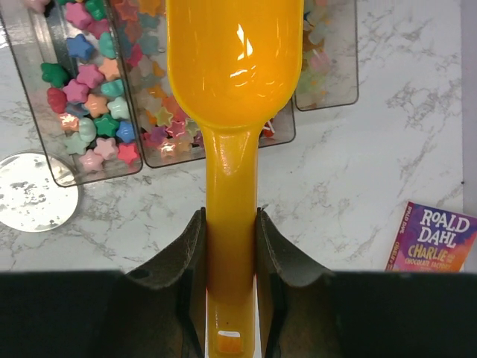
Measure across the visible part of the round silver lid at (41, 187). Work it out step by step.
Physical span ~ 8.3 cm
Edges: (41, 153), (41, 231)
Span in pixels = 231 - 153 = 78 px
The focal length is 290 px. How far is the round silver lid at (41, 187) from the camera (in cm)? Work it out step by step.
Distance from the camera = focal length * physical span / span in pixels = 290 * 8.3 / 78 = 30.9 cm
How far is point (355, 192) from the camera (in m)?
0.420
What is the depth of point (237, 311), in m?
0.127
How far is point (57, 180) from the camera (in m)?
0.300
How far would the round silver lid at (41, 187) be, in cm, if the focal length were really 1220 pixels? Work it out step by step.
Distance from the camera = focal length * physical span / span in pixels = 1220 * 8.3 / 78 = 129.8 cm
